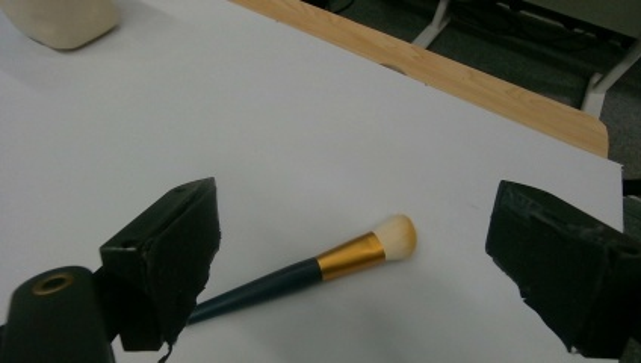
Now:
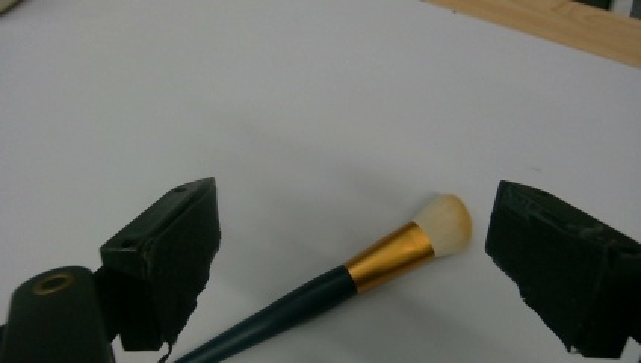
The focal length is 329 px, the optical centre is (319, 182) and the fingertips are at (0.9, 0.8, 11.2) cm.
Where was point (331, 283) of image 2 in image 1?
[303, 269]
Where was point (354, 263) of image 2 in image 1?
[323, 256]
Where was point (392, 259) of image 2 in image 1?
[353, 257]
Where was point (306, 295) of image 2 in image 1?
[282, 276]
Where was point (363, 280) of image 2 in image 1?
[328, 270]
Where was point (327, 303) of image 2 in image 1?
[298, 284]
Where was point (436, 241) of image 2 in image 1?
[387, 247]
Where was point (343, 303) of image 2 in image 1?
[310, 287]
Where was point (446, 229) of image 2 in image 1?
[394, 238]
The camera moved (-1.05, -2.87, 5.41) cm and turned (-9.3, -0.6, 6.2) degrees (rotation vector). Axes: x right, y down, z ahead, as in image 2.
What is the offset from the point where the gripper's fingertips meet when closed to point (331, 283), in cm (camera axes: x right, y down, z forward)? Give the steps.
Match in image 1: (303, 269)
Lens distortion: small
With the camera's turn undone = (303, 269) rotated by (9.3, 0.6, -6.2) degrees = (313, 215)
Shift in y = 215 − 283 = -68 px
Pixels from centre = 215 − 182 = 33 px
Depth = (focal length × move down − pixels from centre × move ahead) / shift = (329 × (-2.87) − 33 × 5.41) / (-68) = (-944.23 − 178.53) / (-68) = -1122.76 / (-68) = 16.5 cm
Right of the camera = (x − centre x) × depth / focal length = (331 − 319) × 16.5 / 329 = 0.6 cm
Down from the camera = (y − centre y) × depth / focal length = (283 − 182) × 16.5 / 329 = 5.1 cm
From the fingertips = (right, down, depth) − fingertips = (0.6, 5.1, 16.5) − (0.9, 0.8, 11.2) = (-0.3, 4.3, 5.3) cm
Would the fingertips close on that exact spot? no
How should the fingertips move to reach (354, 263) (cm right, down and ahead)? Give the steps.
Match in image 1: (323, 256)
Lens distortion: small
With the camera's turn undone = (323, 256) rotated by (9.3, 0.6, -6.2) degrees = (331, 201)
Shift in y = 201 − 263 = -62 px
Pixels from centre = 201 − 182 = 19 px
Depth = (focal length × move down − pixels from centre × move ahead) / shift = (329 × (-2.87) − 19 × 5.41) / (-62) = (-944.23 − 102.79) / (-62) = -1047.02 / (-62) = 16.9 cm
Right of the camera = (x − centre x) × depth / focal length = (354 − 319) × 16.9 / 329 = 1.8 cm
Down from the camera = (y − centre y) × depth / focal length = (263 − 182) × 16.9 / 329 = 4.2 cm
From the fingertips = (right, down, depth) − fingertips = (1.8, 4.2, 16.9) − (0.9, 0.8, 11.2) = (0.9, 3.4, 5.7) cm
Would the fingertips close on that exact spot? no
